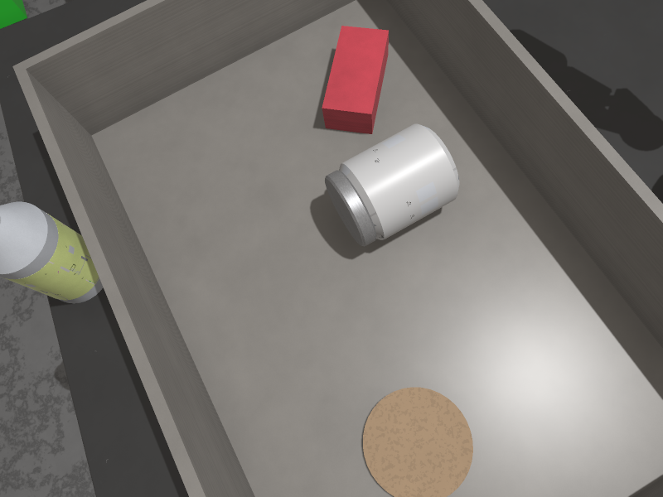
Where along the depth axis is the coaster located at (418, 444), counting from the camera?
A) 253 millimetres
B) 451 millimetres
B) 451 millimetres
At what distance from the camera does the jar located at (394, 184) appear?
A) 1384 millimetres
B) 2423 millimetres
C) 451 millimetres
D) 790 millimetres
C) 451 millimetres
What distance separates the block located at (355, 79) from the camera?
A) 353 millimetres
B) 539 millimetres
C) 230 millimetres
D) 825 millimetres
B) 539 millimetres
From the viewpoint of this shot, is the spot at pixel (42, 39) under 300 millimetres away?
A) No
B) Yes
A) No
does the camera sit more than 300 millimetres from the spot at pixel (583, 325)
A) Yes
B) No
A) Yes
